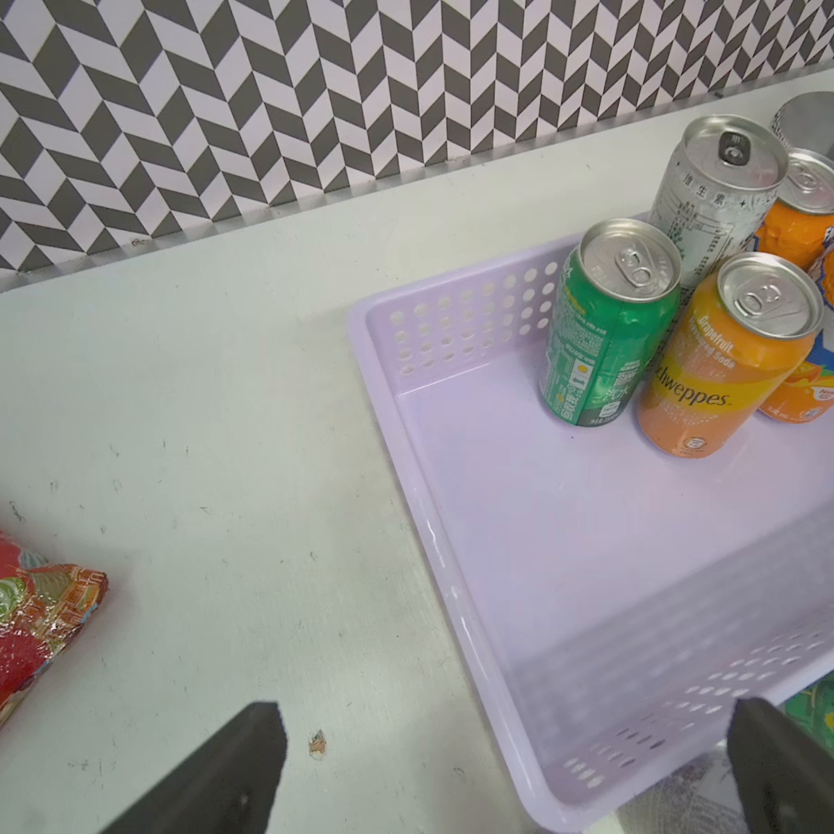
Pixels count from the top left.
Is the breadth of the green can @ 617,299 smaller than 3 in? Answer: yes
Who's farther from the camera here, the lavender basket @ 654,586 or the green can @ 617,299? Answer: lavender basket
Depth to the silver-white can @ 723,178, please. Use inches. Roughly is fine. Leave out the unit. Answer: 9
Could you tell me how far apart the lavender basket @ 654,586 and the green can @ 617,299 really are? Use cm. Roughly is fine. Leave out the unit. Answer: 16
